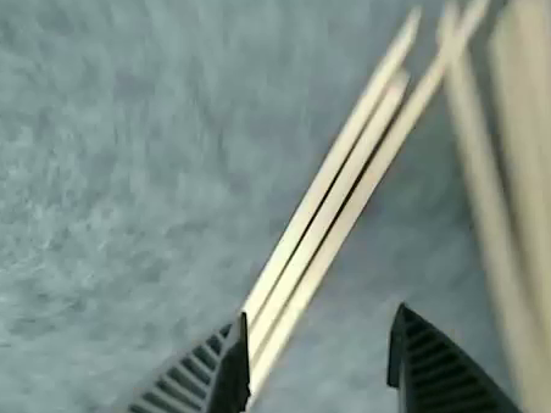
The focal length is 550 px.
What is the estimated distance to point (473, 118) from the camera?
0.518 ft

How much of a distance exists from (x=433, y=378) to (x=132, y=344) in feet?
0.36

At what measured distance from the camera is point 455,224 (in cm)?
16.0

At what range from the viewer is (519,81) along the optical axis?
0.507 ft

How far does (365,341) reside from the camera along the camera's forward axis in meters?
0.17

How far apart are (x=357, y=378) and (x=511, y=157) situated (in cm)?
8.0

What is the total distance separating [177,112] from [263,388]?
8.9 centimetres

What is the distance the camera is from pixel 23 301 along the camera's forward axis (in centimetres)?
18.0

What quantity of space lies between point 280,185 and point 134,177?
4.5cm

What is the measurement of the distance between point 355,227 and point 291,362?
46 mm

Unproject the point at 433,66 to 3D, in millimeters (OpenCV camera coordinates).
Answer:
(45, -40, 158)

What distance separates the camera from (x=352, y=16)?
0.16m

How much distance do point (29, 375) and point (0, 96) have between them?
3.50 inches

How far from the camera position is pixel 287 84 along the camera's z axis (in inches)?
6.46

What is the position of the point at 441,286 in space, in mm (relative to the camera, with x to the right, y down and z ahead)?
(49, 24, 162)

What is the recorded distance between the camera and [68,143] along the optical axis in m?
0.17

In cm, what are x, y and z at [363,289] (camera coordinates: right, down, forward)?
(2.7, 2.5, 16.5)

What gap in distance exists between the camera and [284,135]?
6.50 inches
